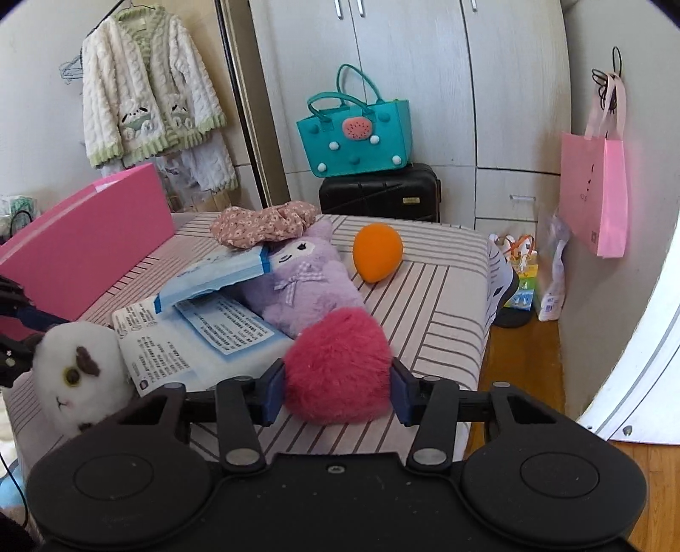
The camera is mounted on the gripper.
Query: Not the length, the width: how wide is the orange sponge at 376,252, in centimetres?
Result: Somewhere near 4.0 centimetres.
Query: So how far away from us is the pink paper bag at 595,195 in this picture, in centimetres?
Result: Estimated at 49.1 centimetres.
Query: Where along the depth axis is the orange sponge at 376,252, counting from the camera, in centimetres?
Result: I'd estimate 23.1 centimetres.
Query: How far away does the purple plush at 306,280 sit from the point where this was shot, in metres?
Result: It's 0.199 metres away.
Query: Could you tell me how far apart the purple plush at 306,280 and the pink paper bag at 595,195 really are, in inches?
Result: It's about 26.9 inches.
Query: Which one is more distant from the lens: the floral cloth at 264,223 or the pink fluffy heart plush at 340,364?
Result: the floral cloth
